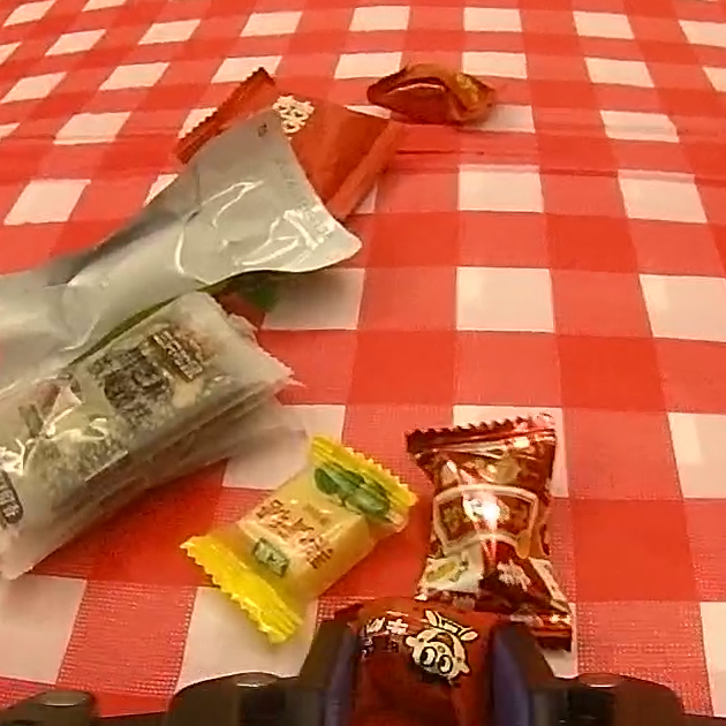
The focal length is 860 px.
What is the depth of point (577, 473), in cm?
20.3
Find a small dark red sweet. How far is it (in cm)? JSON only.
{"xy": [425, 660], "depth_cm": 14.0}
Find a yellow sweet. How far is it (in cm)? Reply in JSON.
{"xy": [310, 534], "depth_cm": 18.0}
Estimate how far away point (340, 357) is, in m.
0.231
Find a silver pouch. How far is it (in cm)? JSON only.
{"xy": [172, 263], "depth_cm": 22.6}
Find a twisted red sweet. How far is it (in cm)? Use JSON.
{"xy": [431, 92], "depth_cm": 30.4}
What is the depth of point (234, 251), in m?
0.233
